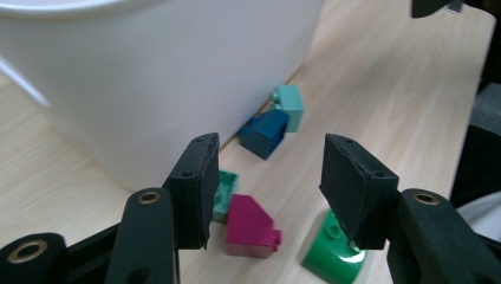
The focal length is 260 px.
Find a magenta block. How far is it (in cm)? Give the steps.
Pixel: (253, 238)
Endpoints: (227, 226), (272, 226)
Apparent size = 272 − 227 = 45 px
Actual size ≈ 2.8 cm
Distance from the camera = focal length × actual size / apparent size = 260 × 2.8 / 45 = 16.2 cm
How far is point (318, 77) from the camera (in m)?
0.30
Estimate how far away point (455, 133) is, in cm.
25.4
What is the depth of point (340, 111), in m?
0.26
